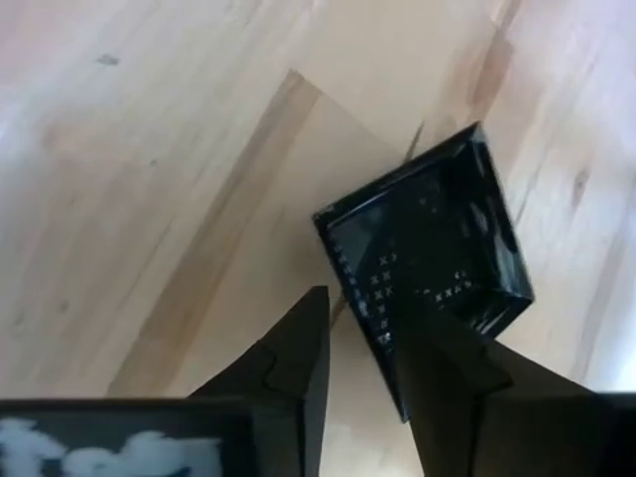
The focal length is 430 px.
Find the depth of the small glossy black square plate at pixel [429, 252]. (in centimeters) It's 13.3 cm away.
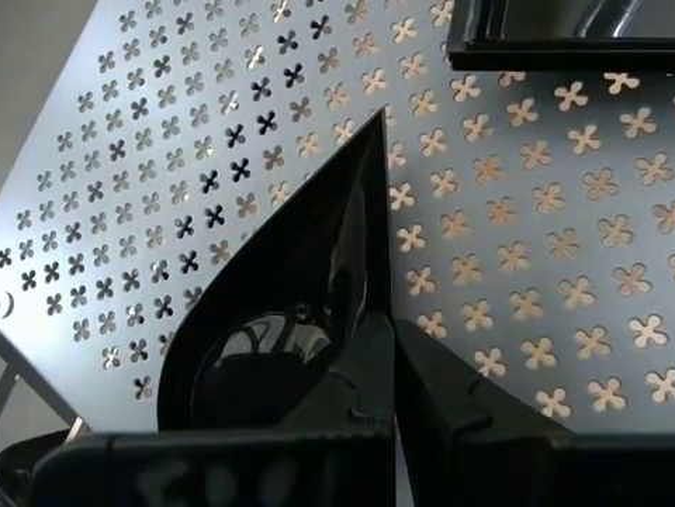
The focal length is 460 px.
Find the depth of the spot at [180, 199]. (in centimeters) It's 15.2 cm away.
